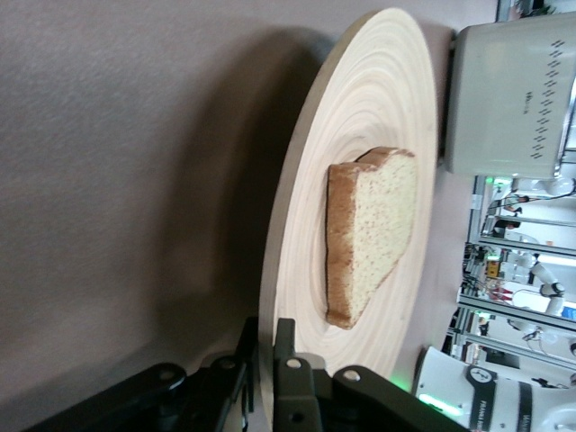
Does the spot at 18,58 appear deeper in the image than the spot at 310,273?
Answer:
No.
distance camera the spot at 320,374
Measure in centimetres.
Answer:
12.0 centimeters.
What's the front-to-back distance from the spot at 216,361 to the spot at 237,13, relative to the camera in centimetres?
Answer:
3.8 centimeters.
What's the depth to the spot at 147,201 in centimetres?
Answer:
13.2 centimeters.
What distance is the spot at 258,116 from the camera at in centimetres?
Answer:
18.2 centimeters.
